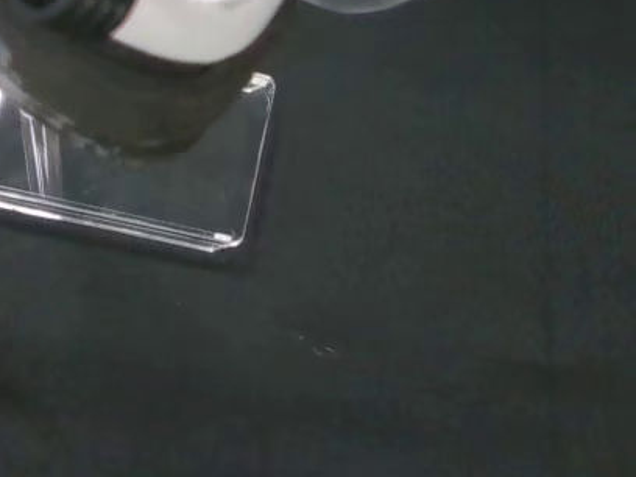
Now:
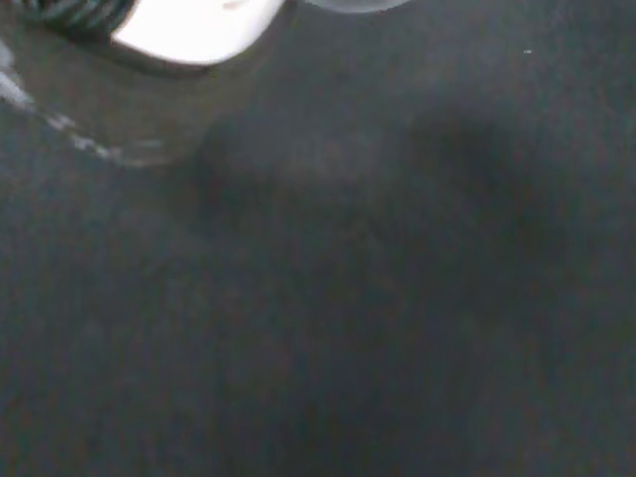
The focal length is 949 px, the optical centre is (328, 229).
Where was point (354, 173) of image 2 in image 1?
[616, 331]
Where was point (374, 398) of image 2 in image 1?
[622, 425]
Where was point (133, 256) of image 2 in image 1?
[525, 348]
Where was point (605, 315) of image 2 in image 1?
out of view
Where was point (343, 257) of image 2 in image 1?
[611, 365]
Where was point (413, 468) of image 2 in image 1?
out of view
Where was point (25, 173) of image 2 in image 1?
[483, 307]
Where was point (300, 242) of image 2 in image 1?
[592, 355]
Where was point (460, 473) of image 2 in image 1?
out of view
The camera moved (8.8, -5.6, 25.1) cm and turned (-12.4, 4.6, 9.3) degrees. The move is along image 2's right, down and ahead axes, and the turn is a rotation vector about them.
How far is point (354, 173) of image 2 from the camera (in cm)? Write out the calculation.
In image 1: (616, 331)
Lens distortion: small
Without the rotation = (616, 331) rotated by (12.4, -4.6, -9.3) degrees = (532, 84)
Parallax in x = 532 - 354 = 178 px
Pixels from centre = 532 - 328 = 204 px
Depth = (focal length * move right - pixels from centre * move ahead) / parallax = (949 * 8.8 - 204 * 25.1) / 178 = (8351.2 - 5120.4) / 178 = 3230.8 / 178 = 18.2 cm
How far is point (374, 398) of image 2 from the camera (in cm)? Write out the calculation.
In image 1: (622, 425)
Lens distortion: small
Without the rotation = (622, 425) rotated by (12.4, -4.6, -9.3) degrees = (547, 174)
Parallax in y = 174 - 398 = -224 px
Pixels from centre = 174 - 229 = -55 px
Depth = (focal length * move down - pixels from centre * move ahead) / parallax = (949 * (-5.6) - (-55) * 25.1) / (-224) = (-5314.4 - (-1380.5)) / (-224) = -3933.9 / (-224) = 17.6 cm
